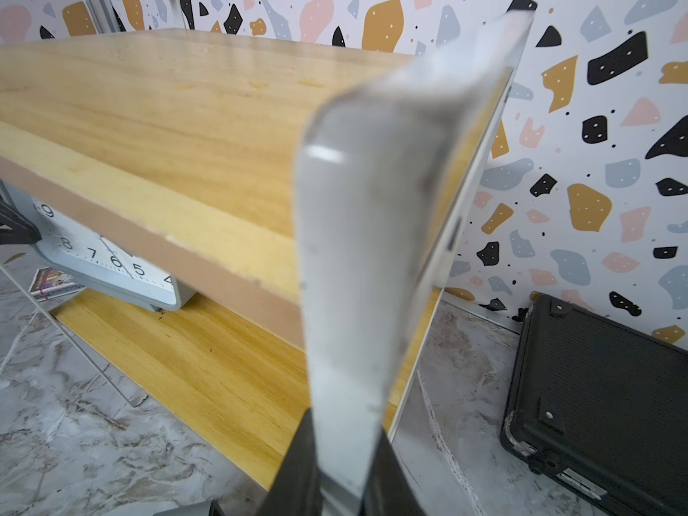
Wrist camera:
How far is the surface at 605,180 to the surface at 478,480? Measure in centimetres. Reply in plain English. Roughly 33.9 cm.
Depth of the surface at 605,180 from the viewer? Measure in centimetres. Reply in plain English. About 33.1 cm.
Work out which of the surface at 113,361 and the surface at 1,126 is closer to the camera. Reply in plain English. Should be the surface at 1,126.
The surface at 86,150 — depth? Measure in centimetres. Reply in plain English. 8.1 cm from the camera.
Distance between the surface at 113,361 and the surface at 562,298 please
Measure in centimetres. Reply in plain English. Approximately 53.8 cm.
